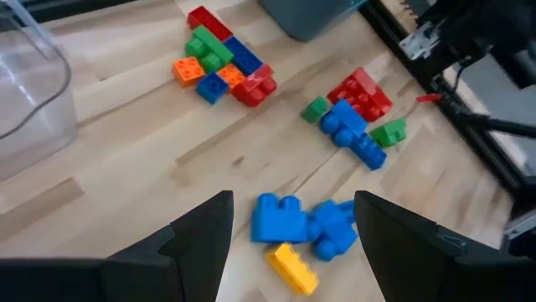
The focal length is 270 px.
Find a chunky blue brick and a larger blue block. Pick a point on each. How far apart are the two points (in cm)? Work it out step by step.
Chunky blue brick: pixel (278, 216), depth ≈ 33.0 cm
Larger blue block: pixel (332, 234), depth ≈ 35.3 cm
Difference across the image ≈ 7.6 cm
Depth difference = 35.3 − 33.0 = 2.3 cm
Total distance = √(difference across the image² + depth difference²) = √(7.6² + 2.3²) = 7.9 cm
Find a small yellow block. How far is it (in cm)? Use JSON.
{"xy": [283, 258], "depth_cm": 31.5}
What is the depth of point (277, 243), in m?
0.34
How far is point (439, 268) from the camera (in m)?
0.06
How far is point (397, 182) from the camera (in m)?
0.48
